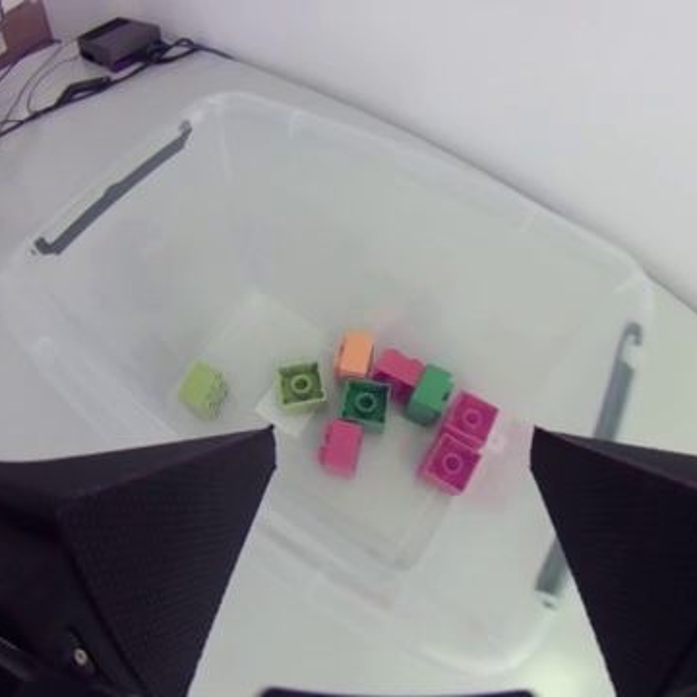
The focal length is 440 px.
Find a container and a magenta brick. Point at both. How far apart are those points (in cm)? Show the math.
Container: at (277, 231), depth: about 29.6 cm
Magenta brick: at (397, 368), depth: about 30.7 cm
Offset in the image plane: about 12.8 cm
Depth offset = 30.7 - 29.6 = 1.1 cm
Straight-line distance = sqrt(offset in the image plane^2 + depth offset^2) = sqrt(12.8^2 + 1.1^2) = 12.8 cm
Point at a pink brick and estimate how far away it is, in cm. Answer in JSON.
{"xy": [450, 463], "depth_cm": 29.0}
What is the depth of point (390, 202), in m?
0.23
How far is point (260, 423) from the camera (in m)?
0.31
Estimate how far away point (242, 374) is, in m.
0.33
